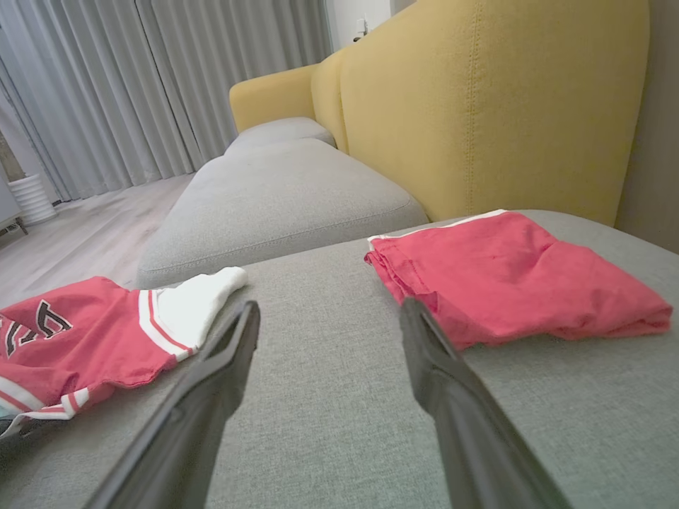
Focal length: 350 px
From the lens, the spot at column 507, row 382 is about 20.7 cm away.
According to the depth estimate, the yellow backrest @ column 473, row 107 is 53.3 cm from the camera.
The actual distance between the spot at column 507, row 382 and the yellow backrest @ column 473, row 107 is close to 44.7 cm.
